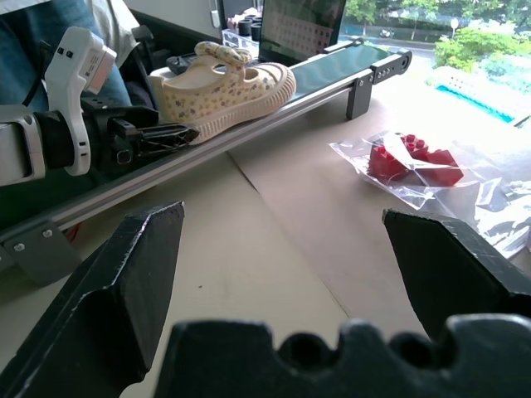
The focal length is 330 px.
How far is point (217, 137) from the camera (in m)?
0.37
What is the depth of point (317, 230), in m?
0.34
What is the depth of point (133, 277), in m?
0.06
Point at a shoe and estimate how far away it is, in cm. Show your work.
Location: (207, 99)
Opposite edges: (204, 43), (238, 123)
Size in pixels = √((238 - 204)² + (123 - 43)²) = 87 px
Actual size ≈ 9.1 cm
Depth = focal length · actual size / size in pixels = 330 · 9.1 / 87 = 34.5 cm
